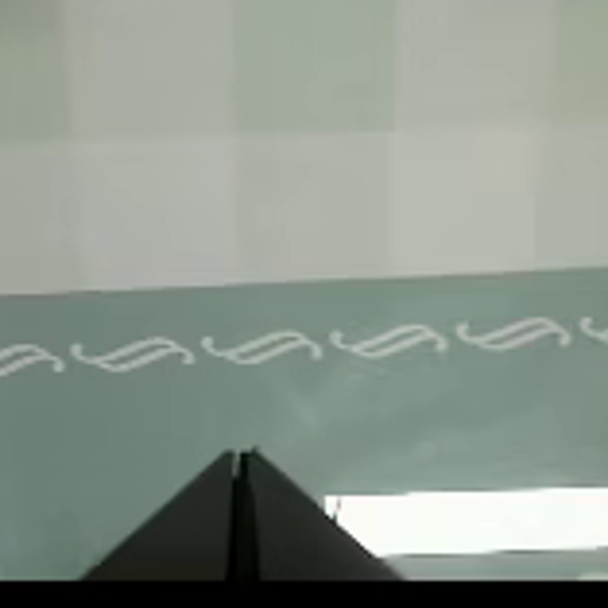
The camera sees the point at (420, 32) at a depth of 23 centimeters.
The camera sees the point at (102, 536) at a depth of 27 centimeters.
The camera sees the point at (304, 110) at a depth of 23 centimeters.
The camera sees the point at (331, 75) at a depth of 23 centimeters.
